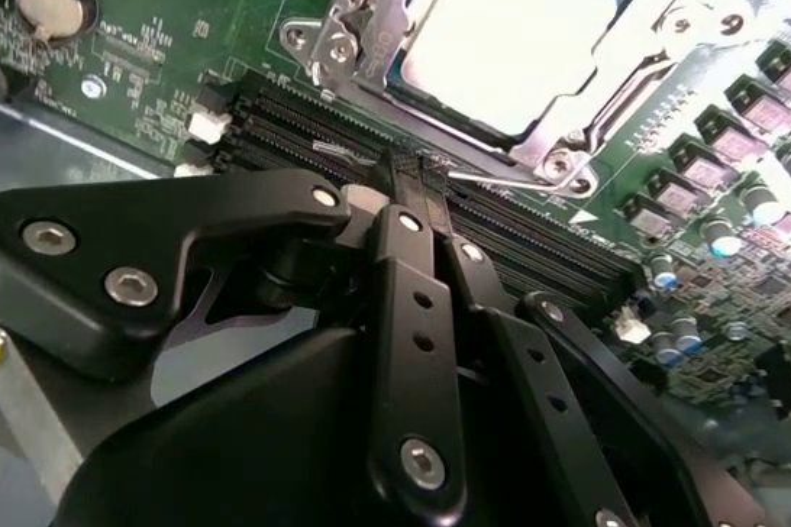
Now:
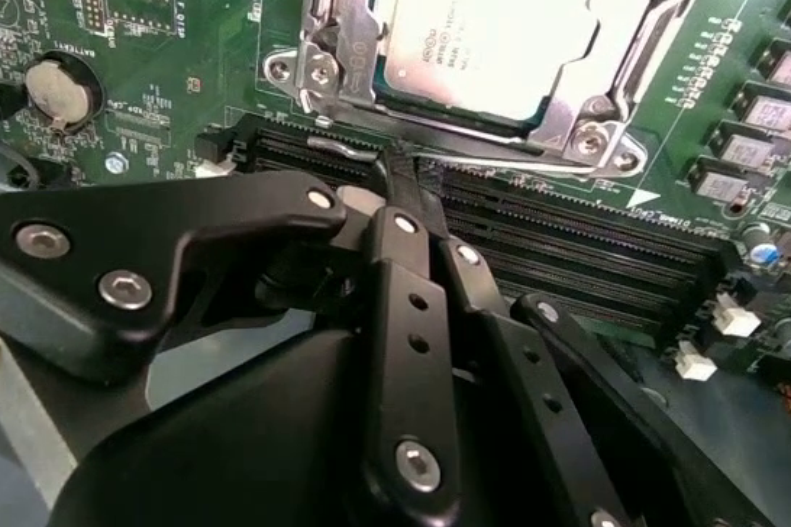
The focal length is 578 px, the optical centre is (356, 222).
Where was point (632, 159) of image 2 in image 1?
[585, 185]
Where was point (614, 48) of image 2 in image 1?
[603, 92]
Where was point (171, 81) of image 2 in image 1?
[178, 20]
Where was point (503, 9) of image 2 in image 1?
[523, 37]
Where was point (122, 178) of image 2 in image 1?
[96, 104]
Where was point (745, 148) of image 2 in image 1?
[676, 195]
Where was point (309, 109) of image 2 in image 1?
[317, 81]
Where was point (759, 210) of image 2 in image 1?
[669, 244]
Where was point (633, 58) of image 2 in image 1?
[615, 104]
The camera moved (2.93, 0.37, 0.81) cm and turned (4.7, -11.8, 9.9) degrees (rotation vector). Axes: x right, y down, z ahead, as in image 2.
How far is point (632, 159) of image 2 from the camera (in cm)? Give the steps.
Same point in image 1: (585, 185)
Lens distortion: small
With the camera's turn undone = (585, 185) rotated by (-4.7, 11.8, -9.9) degrees = (728, 177)
Parallax in x = 728 - 632 = 96 px
Pixels from centre = 728 - 356 = 372 px
Depth = (focal length × move right - pixels from centre × move ahead) / parallax = (578 × 2.93 - 372 × 0.81) / 96 = (1693.54 - 301.32) / 96 = 1392.22 / 96 = 14.5 cm
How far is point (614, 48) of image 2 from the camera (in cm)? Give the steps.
Same point in image 1: (603, 92)
Lens distortion: small
With the camera's turn undone = (603, 92) rotated by (-4.7, 11.8, -9.9) degrees = (726, 74)
Parallax in x = 726 - 614 = 112 px
Pixels from centre = 726 - 356 = 370 px
Depth = (focal length × move right - pixels from centre × move ahead) / parallax = (578 × 2.93 - 370 × 0.81) / 112 = (1693.54 - 299.7) / 112 = 1393.84 / 112 = 12.4 cm
